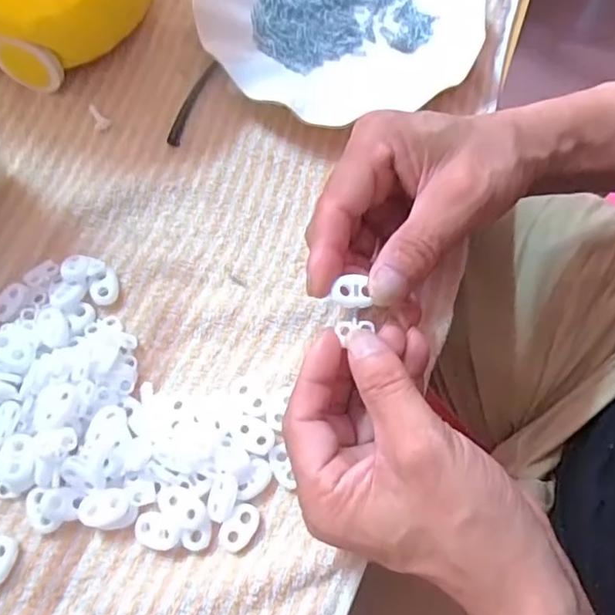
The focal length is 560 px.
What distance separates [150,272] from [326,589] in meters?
0.189

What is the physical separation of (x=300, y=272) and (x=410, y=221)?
86mm

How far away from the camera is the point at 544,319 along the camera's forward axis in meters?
0.400

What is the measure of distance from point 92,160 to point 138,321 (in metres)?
0.108

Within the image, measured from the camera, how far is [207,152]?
347 mm

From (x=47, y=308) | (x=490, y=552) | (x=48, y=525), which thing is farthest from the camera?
(x=47, y=308)

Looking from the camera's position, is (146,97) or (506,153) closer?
(506,153)

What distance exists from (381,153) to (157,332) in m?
0.150

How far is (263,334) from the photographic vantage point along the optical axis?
0.997ft

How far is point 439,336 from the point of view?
30.5 cm

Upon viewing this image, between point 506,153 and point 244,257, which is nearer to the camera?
point 506,153

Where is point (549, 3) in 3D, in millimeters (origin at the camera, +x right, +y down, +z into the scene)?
(507, -635, 1177)

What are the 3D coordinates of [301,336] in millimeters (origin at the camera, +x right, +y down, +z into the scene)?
(-3, 16, 305)

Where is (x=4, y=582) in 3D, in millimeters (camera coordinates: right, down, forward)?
(-140, 127, 254)

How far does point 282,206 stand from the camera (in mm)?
334

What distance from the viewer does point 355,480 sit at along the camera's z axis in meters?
0.223

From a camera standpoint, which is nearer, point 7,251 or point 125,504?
point 125,504

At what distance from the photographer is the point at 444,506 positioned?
0.201 m

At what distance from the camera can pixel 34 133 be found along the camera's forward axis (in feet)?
1.131

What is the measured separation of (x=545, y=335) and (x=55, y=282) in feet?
1.069

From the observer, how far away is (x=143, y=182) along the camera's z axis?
12.96 inches

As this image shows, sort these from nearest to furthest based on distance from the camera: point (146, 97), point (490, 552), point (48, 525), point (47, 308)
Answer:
point (490, 552) < point (48, 525) < point (47, 308) < point (146, 97)

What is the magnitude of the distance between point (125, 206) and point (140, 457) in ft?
0.483
